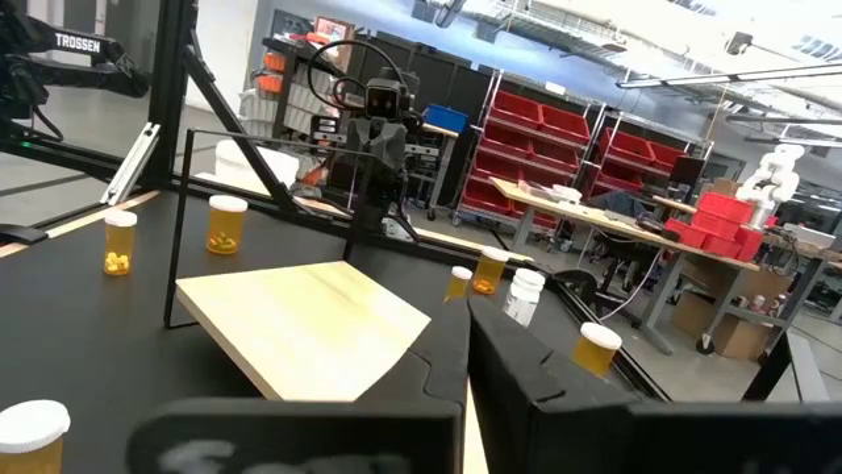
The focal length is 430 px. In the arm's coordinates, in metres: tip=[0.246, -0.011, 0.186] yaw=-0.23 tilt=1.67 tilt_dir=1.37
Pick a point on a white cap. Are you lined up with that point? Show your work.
White cap: pixel (595, 331)
Going straight down, the gripper lands: below the picture
Offset right in the picture ≈ 0.230 m
Offset up in the picture ≈ 0.349 m
Picture right, in the arm's axes = (cos(yaw), sin(yaw)) = (cos(-0.23), sin(-0.23)) = (0.974, -0.228)
Picture up, in the arm's axes = (-sin(yaw), cos(yaw)) = (0.228, 0.974)
Move = offset right × picture right + offset up × picture up = 0.230 × (0.974, -0.228) + 0.349 × (0.228, 0.974) = (0.304, 0.287) m
Goal = tip + move = (0.246, -0.011) + (0.304, 0.287) = (0.550, 0.276) m
Distance to move = √(0.304² + 0.287²) = 0.418 m
Lined up (within 0.02 m)? 0.418 ≥ 0.02, so no
